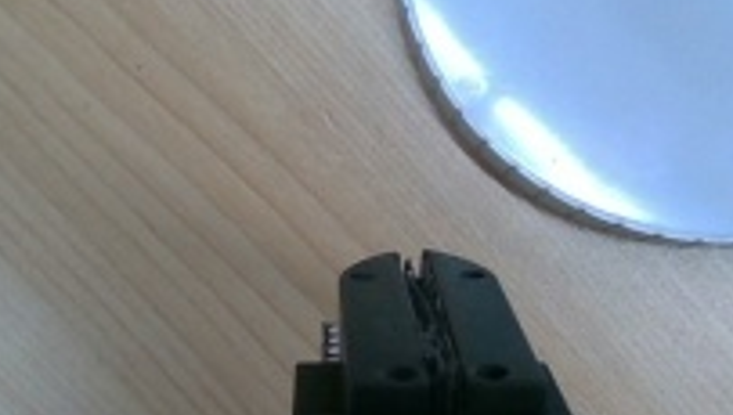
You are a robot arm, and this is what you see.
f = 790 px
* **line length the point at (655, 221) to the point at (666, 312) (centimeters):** 2.8
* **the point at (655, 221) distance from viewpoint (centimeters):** 19.9
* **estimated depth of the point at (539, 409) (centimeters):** 8.0
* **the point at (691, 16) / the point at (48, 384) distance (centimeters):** 20.0
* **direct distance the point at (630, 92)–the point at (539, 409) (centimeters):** 14.2
